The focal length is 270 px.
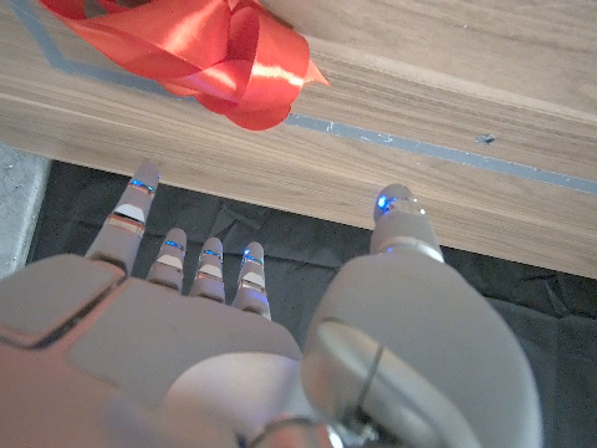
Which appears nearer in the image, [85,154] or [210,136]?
[210,136]

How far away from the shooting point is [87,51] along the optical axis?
22.5 centimetres

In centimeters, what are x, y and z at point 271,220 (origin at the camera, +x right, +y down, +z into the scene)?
(-6.2, -0.6, 60.4)

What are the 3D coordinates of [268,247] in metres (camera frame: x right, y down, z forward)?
(-0.070, 0.047, 0.596)

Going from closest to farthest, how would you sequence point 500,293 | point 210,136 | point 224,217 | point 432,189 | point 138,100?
point 138,100 < point 210,136 < point 432,189 < point 224,217 < point 500,293

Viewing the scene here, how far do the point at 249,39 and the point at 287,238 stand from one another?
1.466 feet

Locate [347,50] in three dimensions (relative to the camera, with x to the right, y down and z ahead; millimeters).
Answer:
(34, -117, 211)

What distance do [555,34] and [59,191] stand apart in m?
0.73

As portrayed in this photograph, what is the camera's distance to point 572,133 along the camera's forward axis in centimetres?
27.2

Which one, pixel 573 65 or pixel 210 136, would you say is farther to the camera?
pixel 210 136

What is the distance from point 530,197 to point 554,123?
0.14 metres

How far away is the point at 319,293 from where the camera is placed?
61.1 cm

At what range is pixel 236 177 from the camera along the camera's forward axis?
16.50 inches

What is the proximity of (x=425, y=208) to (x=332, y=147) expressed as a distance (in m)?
0.20

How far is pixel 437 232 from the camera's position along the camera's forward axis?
0.53 m

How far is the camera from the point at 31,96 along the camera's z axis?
289mm

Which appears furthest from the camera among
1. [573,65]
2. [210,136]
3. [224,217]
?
[224,217]

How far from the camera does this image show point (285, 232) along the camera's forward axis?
0.61 meters

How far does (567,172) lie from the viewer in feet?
1.07

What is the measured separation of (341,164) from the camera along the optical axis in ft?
1.17

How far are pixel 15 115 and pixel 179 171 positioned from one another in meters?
0.22

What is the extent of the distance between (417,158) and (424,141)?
0.03 metres
